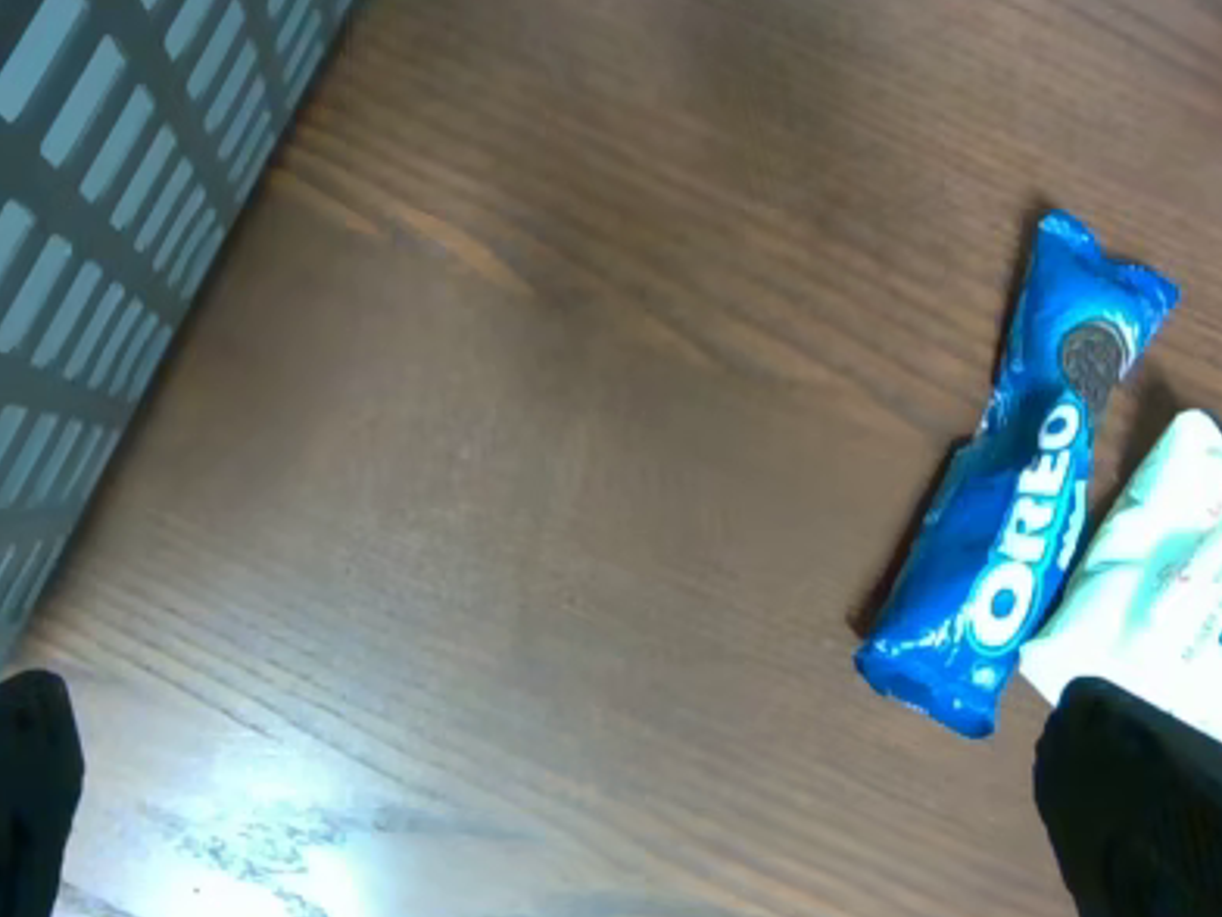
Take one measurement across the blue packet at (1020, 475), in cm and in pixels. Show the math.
Real size ≈ 18.4 cm
Endpoints: (921, 710), (1112, 259)
Size in pixels = √((1112 - 921)² + (710 - 259)²) = 490 px
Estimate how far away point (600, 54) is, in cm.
40.3
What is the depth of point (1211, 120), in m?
0.42
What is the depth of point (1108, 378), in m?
0.35
